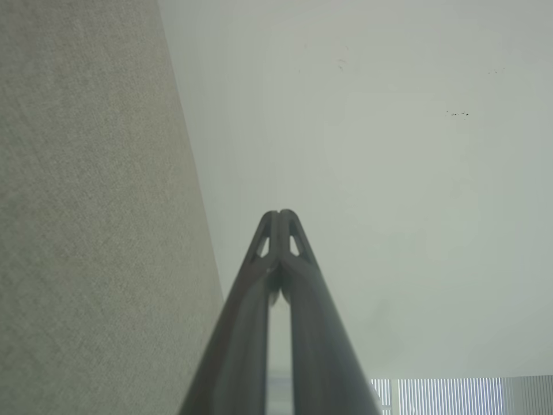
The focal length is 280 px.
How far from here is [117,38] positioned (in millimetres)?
207

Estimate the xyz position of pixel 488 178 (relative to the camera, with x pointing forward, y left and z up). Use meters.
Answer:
(0.545, -0.432, 0.058)

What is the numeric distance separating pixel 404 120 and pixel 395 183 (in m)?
0.13

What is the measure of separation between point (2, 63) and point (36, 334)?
137mm

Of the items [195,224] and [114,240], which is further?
[195,224]

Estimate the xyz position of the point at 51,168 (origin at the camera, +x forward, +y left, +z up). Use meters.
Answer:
(0.158, 0.124, 0.021)

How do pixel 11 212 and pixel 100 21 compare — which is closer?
pixel 11 212

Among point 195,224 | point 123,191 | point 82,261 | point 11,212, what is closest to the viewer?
point 11,212

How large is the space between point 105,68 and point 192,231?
195mm

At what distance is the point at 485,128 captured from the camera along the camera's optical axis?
501mm

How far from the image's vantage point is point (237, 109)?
53.6cm

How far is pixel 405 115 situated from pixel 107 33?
18.57 inches

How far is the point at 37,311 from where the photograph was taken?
0.499ft

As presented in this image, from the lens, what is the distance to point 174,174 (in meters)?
0.30

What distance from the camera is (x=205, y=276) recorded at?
39.1 cm

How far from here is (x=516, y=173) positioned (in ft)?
1.75

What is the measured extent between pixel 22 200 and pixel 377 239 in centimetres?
63.6

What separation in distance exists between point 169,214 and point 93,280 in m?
0.11

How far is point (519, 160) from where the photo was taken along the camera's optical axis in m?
0.52

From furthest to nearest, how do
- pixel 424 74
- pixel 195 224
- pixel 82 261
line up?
pixel 424 74
pixel 195 224
pixel 82 261

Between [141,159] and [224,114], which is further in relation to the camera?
[224,114]

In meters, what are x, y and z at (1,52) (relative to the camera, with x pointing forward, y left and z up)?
(0.128, 0.129, 0.073)

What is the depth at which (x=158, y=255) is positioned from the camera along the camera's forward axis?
267 millimetres
